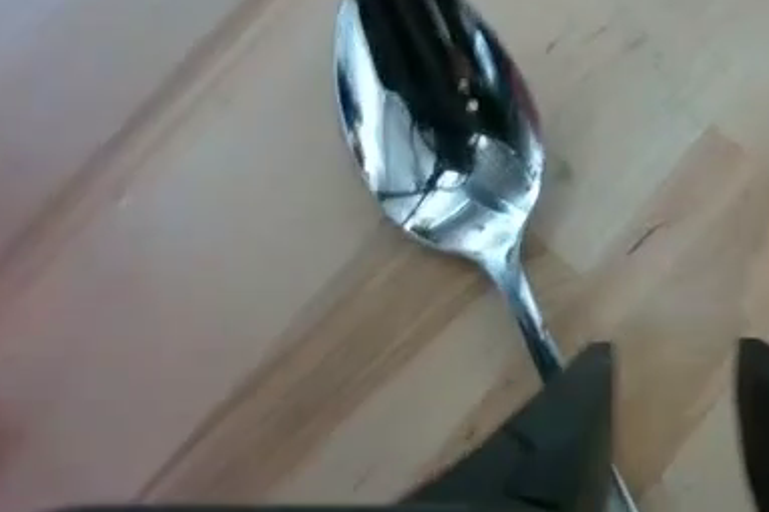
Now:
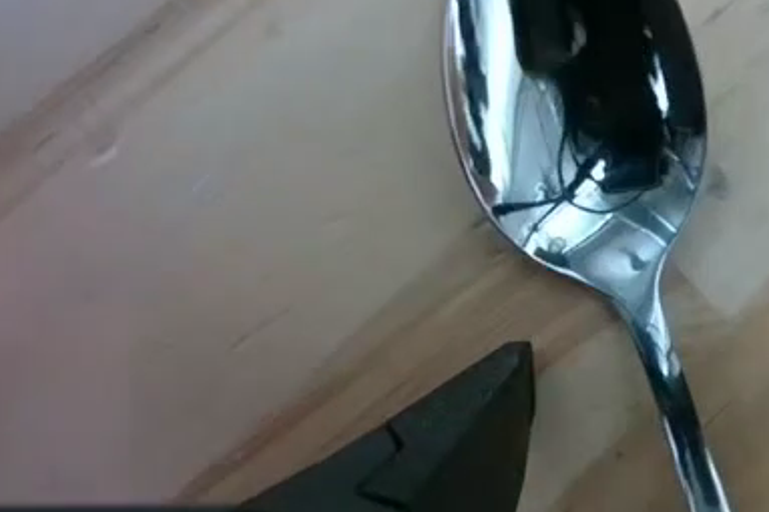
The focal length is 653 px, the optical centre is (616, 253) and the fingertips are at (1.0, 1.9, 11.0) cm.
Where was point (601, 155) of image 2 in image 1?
[453, 154]
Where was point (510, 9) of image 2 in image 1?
[371, 60]
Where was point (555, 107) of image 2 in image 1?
[411, 119]
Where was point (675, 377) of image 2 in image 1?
[541, 322]
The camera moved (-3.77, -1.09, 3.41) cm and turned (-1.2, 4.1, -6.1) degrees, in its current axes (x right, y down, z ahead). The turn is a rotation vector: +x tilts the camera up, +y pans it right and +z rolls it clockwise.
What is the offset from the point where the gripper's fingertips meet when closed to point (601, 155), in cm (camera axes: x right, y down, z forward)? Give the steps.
Match in image 1: (453, 154)
Lens distortion: small
Corrected for the turn = (453, 154) rotated by (1.2, -4.1, 6.1) degrees = (414, 118)
Disparity in x = 414 - 601 = -187 px
Pixels from centre = 414 - 616 = -202 px
Depth = (focal length * move right - pixels from centre * move ahead) / disparity = (653 * (-3.77) - (-202) * 3.41) / (-187) = (-2461.81 - (-688.82)) / (-187) = -1772.99 / (-187) = 9.5 cm
Right of the camera = (x - centre x) * depth / focal length = (601 - 616) * 9.5 / 653 = -0.2 cm
Down from the camera = (y - centre y) * depth / focal length = (155 - 253) * 9.5 / 653 = -1.4 cm
Offset = (right, down, depth) - fingertips = (-0.2, -1.4, 9.5) - (1.0, 1.9, 11.0) = (-1.2, -3.3, -1.5) cm
Between the fingers? no
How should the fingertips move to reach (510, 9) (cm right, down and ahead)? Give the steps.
Match in image 1: (371, 60)
Lens distortion: small
Corrected for the turn = (371, 60) rotated by (1.2, -4.1, 6.1) degrees = (338, 11)
Disparity in x = 338 - 510 = -172 px
Pixels from centre = 338 - 616 = -278 px
Depth = (focal length * move right - pixels from centre * move ahead) / disparity = (653 * (-3.77) - (-278) * 3.41) / (-172) = (-2461.81 - (-947.98)) / (-172) = -1513.83 / (-172) = 8.8 cm
Right of the camera = (x - centre x) * depth / focal length = (510 - 616) * 8.8 / 653 = -1.4 cm
Down from the camera = (y - centre y) * depth / focal length = (9 - 253) * 8.8 / 653 = -3.3 cm
Offset = (right, down, depth) - fingertips = (-1.4, -3.3, 8.8) - (1.0, 1.9, 11.0) = (-2.4, -5.2, -2.2) cm
Between the fingers? no
